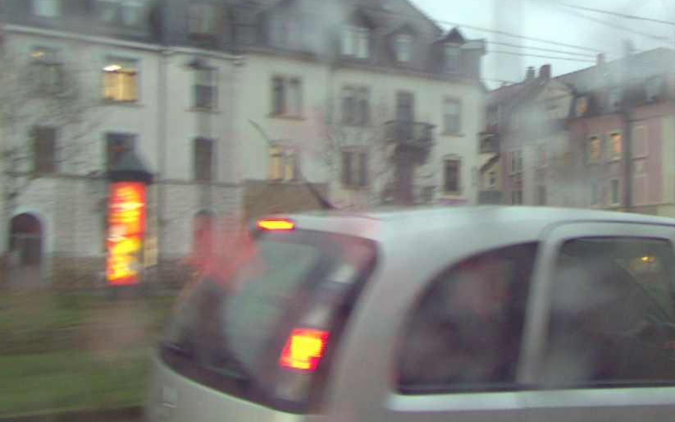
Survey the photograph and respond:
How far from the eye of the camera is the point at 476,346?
2.19 m

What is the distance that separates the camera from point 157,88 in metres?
40.7

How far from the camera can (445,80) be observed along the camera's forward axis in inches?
1910

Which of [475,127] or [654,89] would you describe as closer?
[475,127]

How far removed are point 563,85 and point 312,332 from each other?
68794 mm

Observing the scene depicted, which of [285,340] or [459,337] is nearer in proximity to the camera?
[285,340]

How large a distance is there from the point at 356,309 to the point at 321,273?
133 millimetres

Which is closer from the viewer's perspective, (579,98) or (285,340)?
(285,340)

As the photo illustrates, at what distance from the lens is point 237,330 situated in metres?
2.03

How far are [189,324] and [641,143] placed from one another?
202 ft

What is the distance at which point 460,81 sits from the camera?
49.2 metres

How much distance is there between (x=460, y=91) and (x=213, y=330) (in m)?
48.2

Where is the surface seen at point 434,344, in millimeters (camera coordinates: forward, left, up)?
(2419, -296, -388)

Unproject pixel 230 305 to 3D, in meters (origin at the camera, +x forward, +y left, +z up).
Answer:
(2.00, 0.26, -0.22)

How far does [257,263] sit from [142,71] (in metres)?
40.1

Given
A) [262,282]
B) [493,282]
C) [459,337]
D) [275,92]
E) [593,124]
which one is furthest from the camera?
[593,124]

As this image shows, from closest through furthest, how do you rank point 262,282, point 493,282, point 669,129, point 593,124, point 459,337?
point 262,282
point 459,337
point 493,282
point 669,129
point 593,124

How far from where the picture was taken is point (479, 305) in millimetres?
2271

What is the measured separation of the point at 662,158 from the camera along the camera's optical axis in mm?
57089

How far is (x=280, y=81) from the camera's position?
43404 millimetres

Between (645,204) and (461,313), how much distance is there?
60.5 meters

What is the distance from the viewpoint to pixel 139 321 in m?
1.86

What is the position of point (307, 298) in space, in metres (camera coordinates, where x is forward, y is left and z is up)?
(2.07, 0.07, -0.21)
